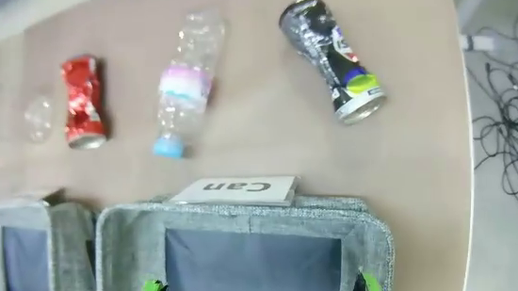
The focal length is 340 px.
Between the small plastic bottle and the shiny red crushed can at pixel (83, 103), the one that comes first in depth is the small plastic bottle.
Seen from the camera, the black can at pixel (334, 58) lies at a depth of 305 mm.
To fit around the small plastic bottle, the fingers should spread 56 mm.
